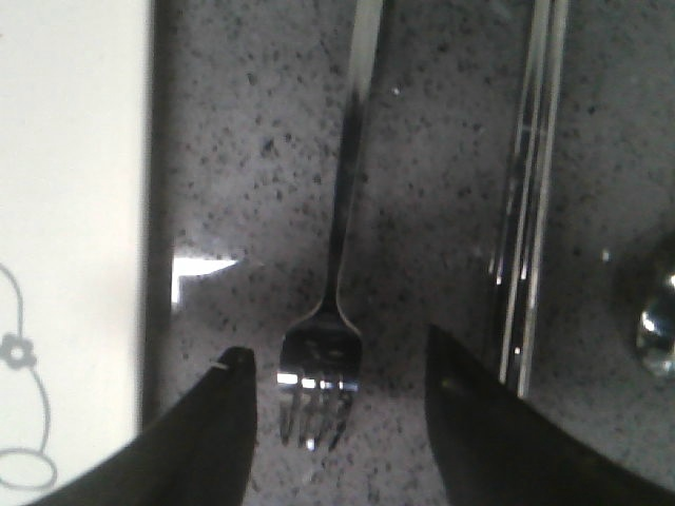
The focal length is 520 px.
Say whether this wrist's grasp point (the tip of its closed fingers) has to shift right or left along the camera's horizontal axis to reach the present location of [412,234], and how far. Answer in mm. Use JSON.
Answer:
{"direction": "right", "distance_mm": 21}

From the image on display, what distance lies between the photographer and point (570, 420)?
16.7cm

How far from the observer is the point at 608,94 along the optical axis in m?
0.155

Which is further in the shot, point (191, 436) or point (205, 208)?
point (205, 208)

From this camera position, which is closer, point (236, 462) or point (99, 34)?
point (236, 462)

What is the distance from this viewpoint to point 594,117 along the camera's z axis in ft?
0.510

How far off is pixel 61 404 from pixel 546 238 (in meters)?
0.157

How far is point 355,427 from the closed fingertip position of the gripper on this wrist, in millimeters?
57

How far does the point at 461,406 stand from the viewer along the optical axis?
86mm

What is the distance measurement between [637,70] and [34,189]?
180 millimetres

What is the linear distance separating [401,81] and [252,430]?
10.5cm

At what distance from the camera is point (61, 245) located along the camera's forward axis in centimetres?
15.5

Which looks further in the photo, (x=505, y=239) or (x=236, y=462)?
(x=505, y=239)

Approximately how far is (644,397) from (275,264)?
0.409ft

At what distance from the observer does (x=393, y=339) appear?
16.3 centimetres

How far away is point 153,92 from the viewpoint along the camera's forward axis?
14.9 cm

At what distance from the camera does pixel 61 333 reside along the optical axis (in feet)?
0.519

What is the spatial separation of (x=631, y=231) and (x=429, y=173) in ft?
0.211

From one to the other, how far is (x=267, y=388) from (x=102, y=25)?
0.384 ft

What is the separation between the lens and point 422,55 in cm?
15.2

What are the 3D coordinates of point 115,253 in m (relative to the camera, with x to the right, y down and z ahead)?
(-0.065, 0.004, 0.155)

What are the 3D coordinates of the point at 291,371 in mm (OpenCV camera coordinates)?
(-13, 40, 160)

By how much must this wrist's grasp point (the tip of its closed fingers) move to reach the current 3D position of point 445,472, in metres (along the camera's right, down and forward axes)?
(0.018, 0.012, -0.018)

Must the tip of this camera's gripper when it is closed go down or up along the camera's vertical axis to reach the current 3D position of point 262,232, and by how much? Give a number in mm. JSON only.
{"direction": "up", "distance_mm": 34}

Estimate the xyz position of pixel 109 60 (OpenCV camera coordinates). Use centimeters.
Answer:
(-6.4, -5.1, 14.9)
